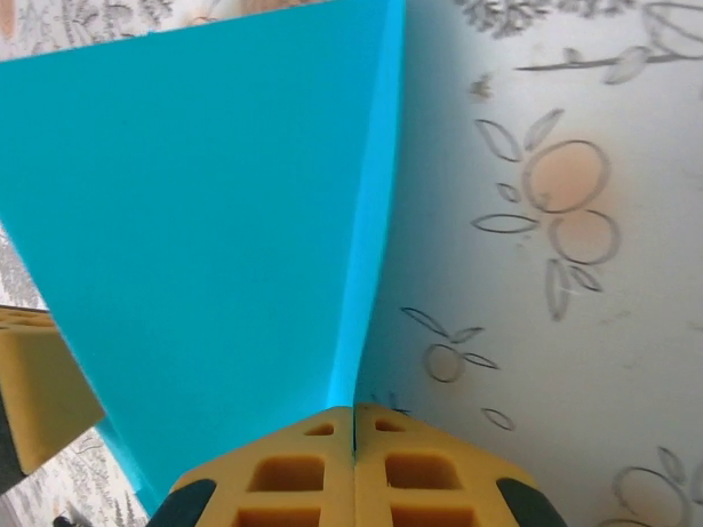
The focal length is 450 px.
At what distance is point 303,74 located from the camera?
8.8 cm

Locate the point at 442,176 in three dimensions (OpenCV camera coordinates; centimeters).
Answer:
(1.8, -1.7, 8.7)

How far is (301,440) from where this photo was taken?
0.248 ft

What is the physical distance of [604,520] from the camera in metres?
0.074

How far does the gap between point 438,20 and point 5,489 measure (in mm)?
140

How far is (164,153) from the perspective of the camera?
8.7 centimetres

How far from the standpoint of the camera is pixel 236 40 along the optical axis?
0.086 metres

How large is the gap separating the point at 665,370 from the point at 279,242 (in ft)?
0.233

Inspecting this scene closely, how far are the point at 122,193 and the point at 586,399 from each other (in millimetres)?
92

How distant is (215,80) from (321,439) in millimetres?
69

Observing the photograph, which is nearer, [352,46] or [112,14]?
[352,46]

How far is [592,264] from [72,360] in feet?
0.401

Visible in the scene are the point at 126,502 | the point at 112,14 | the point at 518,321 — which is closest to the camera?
the point at 518,321

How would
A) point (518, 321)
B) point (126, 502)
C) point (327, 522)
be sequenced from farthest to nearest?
point (126, 502) > point (518, 321) > point (327, 522)

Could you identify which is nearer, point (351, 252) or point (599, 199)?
point (599, 199)

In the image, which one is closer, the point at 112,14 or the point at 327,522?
the point at 327,522

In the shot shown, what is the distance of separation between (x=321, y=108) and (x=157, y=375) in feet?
0.220

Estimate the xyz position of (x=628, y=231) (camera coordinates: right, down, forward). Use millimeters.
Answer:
(42, -5, 67)

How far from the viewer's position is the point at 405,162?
9.2cm

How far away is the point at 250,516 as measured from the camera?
2.34 inches

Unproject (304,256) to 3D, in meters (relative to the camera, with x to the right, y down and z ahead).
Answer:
(-0.010, -0.001, 0.096)

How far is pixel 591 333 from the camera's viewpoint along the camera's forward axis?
7.2cm

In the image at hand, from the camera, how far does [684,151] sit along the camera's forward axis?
6.2cm
